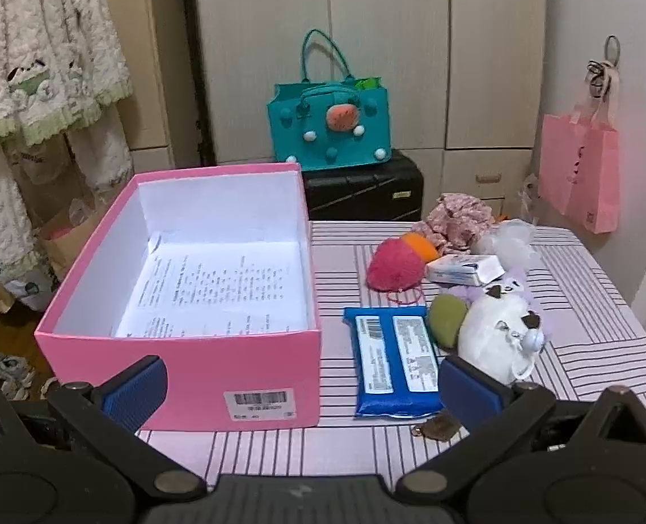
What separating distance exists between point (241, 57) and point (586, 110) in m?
0.931

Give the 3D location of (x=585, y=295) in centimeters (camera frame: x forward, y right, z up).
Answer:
(43.5, 31.5, -4.0)

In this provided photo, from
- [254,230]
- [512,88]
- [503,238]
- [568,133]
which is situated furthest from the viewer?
[512,88]

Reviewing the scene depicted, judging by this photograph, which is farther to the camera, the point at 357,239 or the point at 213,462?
the point at 357,239

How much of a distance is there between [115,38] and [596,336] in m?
1.216

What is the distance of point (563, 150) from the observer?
3.243 ft

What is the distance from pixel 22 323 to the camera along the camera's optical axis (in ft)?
4.247

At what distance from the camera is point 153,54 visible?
1058mm

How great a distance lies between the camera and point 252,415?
0.964 ft

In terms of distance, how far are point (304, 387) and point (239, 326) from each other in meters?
0.146

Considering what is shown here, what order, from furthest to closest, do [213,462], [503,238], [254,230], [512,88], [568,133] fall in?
[512,88]
[568,133]
[254,230]
[503,238]
[213,462]

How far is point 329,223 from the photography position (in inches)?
22.80

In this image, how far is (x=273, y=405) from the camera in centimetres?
28.9

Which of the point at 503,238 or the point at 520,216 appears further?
the point at 520,216

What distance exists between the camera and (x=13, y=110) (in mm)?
659

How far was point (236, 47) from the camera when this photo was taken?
99.8 centimetres

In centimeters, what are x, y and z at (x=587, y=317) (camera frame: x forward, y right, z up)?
(40.6, 29.9, -6.2)

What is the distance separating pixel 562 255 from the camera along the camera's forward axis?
0.511 m

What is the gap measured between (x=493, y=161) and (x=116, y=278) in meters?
1.225

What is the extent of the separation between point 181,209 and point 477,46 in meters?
1.018

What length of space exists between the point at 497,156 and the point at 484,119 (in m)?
0.144

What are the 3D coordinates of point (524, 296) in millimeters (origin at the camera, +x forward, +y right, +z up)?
(390, 202, -34)

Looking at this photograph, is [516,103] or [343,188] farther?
[516,103]
